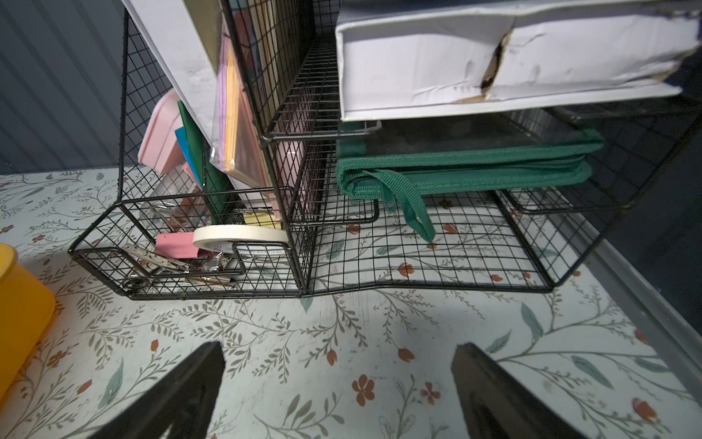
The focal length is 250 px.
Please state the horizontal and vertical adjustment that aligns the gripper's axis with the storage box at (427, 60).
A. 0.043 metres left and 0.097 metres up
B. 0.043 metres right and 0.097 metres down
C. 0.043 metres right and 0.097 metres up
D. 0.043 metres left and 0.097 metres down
C. 0.043 metres right and 0.097 metres up
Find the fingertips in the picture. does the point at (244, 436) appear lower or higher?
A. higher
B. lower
B. lower
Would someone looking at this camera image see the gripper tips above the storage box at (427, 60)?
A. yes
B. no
B. no
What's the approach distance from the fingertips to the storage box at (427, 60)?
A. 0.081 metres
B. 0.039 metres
A. 0.081 metres
